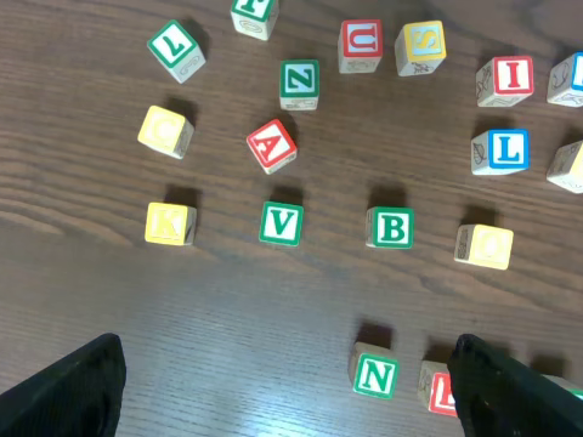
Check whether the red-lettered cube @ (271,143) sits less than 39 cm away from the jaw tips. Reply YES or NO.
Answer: YES.
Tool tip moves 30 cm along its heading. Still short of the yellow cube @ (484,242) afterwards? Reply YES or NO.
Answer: NO.
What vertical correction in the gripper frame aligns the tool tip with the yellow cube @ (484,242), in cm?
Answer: Down: 7.2 cm.
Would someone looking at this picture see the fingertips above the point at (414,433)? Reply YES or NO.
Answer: YES.
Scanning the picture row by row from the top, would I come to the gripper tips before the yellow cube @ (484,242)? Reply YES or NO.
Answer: NO.
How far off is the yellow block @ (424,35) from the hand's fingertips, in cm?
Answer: 28.9 cm.
